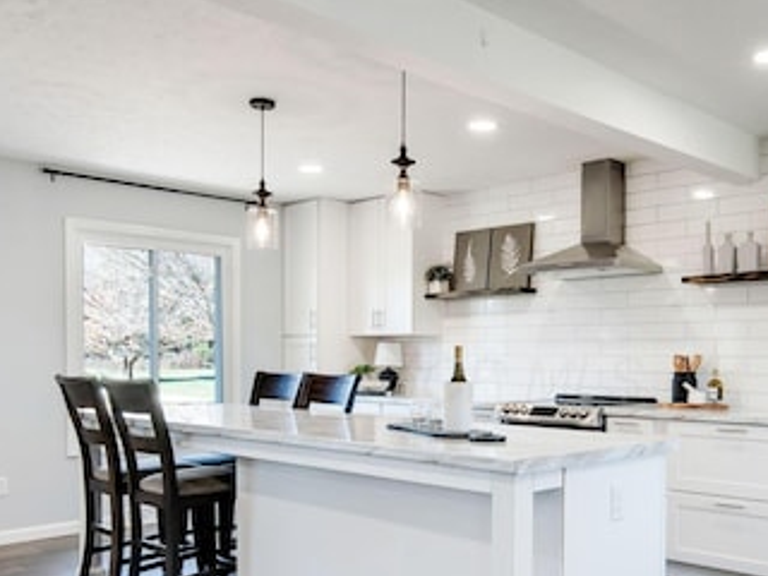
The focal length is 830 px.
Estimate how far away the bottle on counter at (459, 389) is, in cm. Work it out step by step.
Endpoints: (457, 344), (457, 433)
Physical span: about 31.3 cm
Apparent span = 433 - 344 = 89 px
Distance from the camera = focal length * physical span / apparent span = 830 * 31.3 / 89 = 291.9 cm
